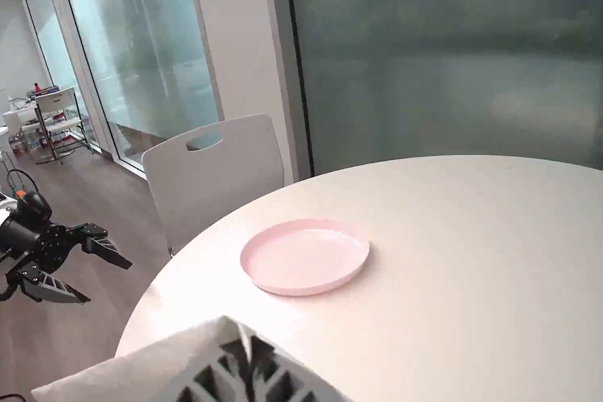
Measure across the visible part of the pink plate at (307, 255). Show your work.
Real size: about 18.3 cm
Edges: (240, 257), (366, 257)
Size in the image = 366 - 240 = 126 px
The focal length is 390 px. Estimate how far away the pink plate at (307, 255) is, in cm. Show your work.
Distance from the camera = focal length * real size / size in the image = 390 * 18.3 / 126 = 56.6 cm
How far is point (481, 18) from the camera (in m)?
0.789
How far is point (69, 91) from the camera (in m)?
4.580
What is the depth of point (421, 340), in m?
0.397
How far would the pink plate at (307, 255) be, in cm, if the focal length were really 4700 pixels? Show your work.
Distance from the camera = focal length * real size / size in the image = 4700 * 18.3 / 126 = 682.6 cm
